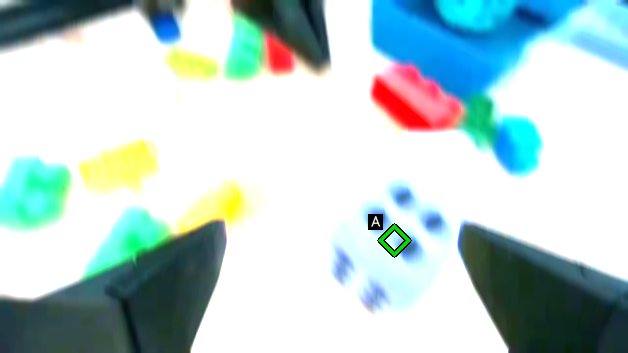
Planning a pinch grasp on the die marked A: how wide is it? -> 9.7 centimetres.
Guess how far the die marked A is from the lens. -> 19.7 centimetres.
